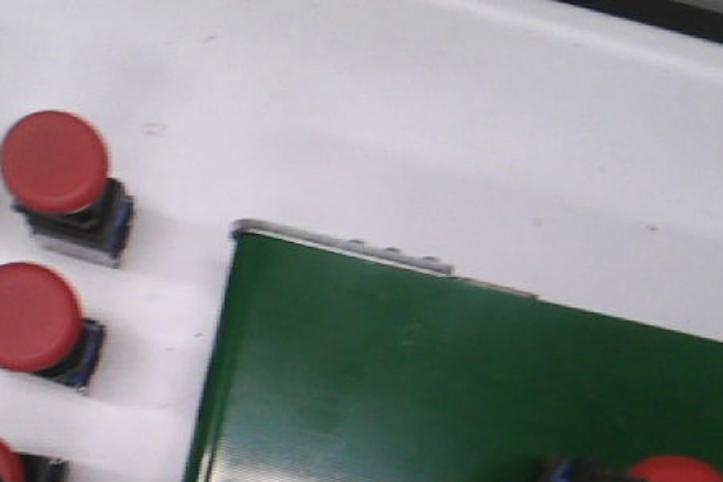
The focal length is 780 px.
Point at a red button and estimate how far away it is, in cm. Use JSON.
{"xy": [55, 159], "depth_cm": 27.3}
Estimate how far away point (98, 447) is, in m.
0.329
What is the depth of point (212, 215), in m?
0.353
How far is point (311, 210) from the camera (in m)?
0.358
